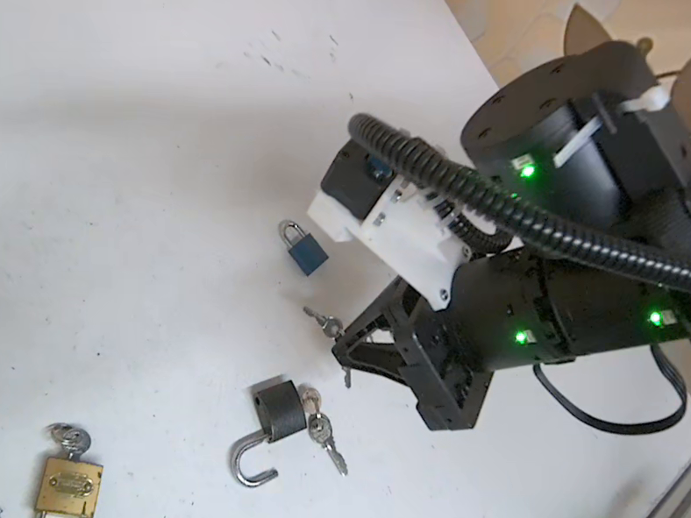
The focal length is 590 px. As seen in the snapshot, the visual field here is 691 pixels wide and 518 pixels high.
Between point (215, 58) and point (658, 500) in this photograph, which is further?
point (658, 500)

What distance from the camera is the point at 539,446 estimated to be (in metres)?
0.509

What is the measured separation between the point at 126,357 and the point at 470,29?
2.170ft

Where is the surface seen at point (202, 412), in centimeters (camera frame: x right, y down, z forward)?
(-9.2, 9.1, 36.2)

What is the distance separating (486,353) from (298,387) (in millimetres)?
150

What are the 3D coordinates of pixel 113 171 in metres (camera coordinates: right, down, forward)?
(-0.166, -0.058, 0.399)

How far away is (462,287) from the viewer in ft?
1.026

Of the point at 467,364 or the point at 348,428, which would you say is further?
the point at 348,428

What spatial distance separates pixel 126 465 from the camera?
0.325m

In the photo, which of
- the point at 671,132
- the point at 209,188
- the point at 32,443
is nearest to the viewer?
the point at 671,132

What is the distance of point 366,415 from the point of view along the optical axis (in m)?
0.429

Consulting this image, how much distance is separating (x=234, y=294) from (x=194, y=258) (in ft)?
0.122

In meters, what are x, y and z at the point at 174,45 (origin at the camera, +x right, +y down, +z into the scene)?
(-0.147, -0.169, 0.482)

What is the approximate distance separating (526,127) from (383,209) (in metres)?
0.091

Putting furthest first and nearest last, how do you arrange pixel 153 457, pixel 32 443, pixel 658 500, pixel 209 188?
1. pixel 658 500
2. pixel 209 188
3. pixel 153 457
4. pixel 32 443

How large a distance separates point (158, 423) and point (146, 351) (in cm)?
4.3

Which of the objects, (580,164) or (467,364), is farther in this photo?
(467,364)

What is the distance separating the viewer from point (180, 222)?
0.412 meters

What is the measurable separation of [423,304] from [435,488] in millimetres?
184

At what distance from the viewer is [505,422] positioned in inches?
19.68

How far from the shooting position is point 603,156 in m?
0.235

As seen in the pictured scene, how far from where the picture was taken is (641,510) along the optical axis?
543 mm

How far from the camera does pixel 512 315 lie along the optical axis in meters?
0.294
